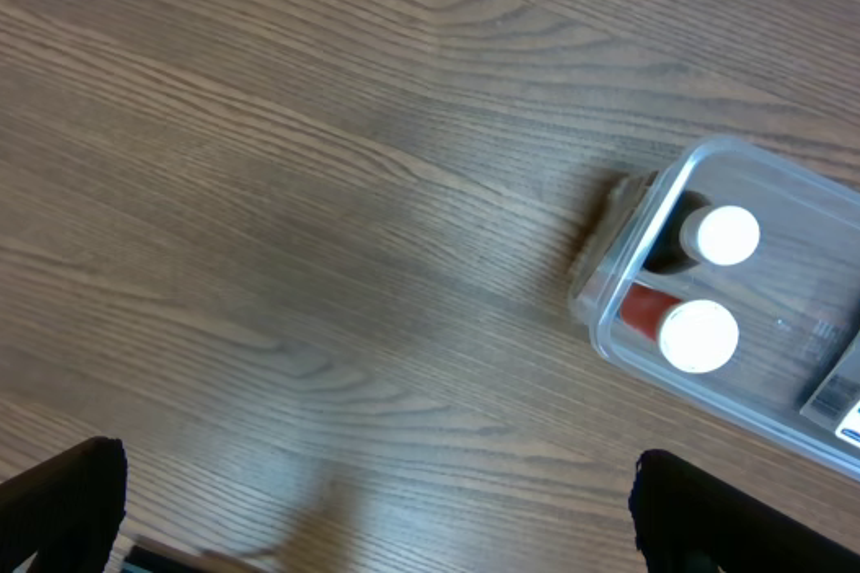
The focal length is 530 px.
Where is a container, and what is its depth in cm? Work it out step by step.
Location: (802, 289)
Edge pixels: (719, 415), (828, 180)
Span in pixels = √((828 − 719)² + (415 − 180)²) = 259 px
Actual span ≈ 16.9 cm
Distance = focal length × actual span / span in pixels = 530 × 16.9 / 259 = 34.6 cm
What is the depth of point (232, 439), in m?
0.411
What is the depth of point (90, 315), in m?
0.404
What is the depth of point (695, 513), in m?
0.077
